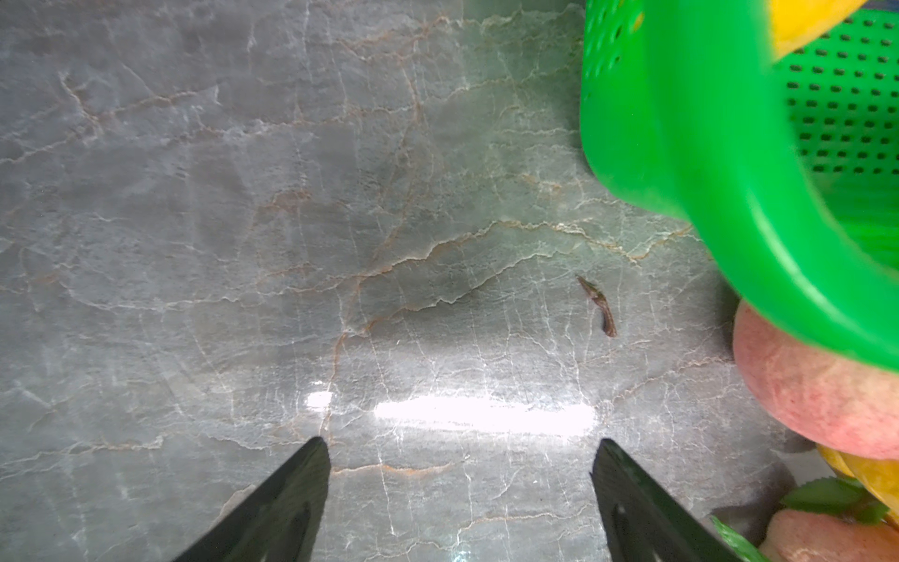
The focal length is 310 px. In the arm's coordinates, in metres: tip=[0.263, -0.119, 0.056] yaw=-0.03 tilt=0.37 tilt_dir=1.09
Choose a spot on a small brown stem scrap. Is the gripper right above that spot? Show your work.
Small brown stem scrap: at (604, 308)
Spot straight below the gripper: (437, 381)
Gap right in the image ≈ 0.077 m
Gap up in the image ≈ 0.030 m
Image right, in the arm's axes = (cos(yaw), sin(yaw)) = (cos(-0.03), sin(-0.03)) = (1.000, -0.030)
Image up, in the arm's axes = (-sin(yaw), cos(yaw)) = (0.030, 1.000)
Move = gap right × image right + gap up × image up = 0.077 × (1.000, -0.030) + 0.030 × (0.030, 1.000) = (0.078, 0.028) m
Goal = tip + move = (0.263, -0.119) + (0.078, 0.028) = (0.341, -0.091) m
Length of the move = √(0.078² + 0.028²) = 0.083 m
Lined up (within 0.02 m)? 0.083 ≥ 0.02, so no
